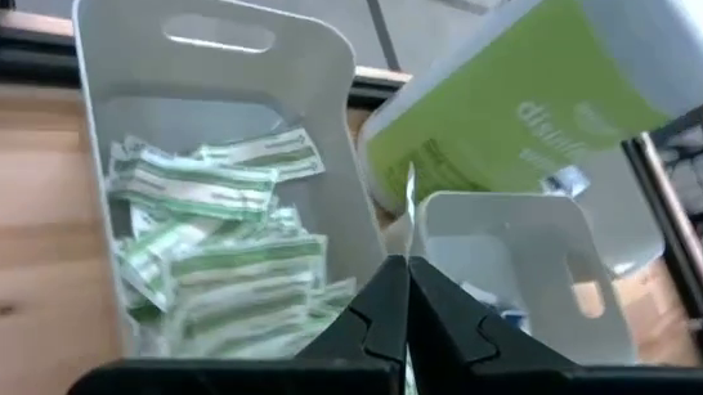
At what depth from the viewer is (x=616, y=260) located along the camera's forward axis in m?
0.409

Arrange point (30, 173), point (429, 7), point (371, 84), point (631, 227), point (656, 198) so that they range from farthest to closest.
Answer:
point (429, 7) > point (656, 198) > point (631, 227) > point (371, 84) > point (30, 173)

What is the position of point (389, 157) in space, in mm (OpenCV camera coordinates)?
(27, -28, 298)

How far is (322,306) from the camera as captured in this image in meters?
0.230

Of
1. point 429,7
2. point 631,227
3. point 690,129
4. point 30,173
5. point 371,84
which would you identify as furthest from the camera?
point 429,7

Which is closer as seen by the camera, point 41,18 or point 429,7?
point 41,18

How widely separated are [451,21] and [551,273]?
2.162 m

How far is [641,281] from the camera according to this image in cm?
51.9

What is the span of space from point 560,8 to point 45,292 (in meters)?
0.270

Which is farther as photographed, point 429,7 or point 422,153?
point 429,7

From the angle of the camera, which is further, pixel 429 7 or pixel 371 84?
pixel 429 7

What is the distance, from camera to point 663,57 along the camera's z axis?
173 mm

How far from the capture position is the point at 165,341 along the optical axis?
172mm

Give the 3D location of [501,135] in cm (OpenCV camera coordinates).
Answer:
(8.5, -3.5, 23.2)

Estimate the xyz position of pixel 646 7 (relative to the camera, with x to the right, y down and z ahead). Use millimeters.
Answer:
(121, -78, 166)

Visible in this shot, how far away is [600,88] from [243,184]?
0.612 ft

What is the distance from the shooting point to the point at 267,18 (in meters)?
0.224

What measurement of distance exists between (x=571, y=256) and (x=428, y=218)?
15.2 centimetres

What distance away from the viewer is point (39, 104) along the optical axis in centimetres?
22.0

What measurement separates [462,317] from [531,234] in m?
0.328

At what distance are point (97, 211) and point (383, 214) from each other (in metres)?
0.187

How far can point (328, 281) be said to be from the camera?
244mm

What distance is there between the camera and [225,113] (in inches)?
10.56
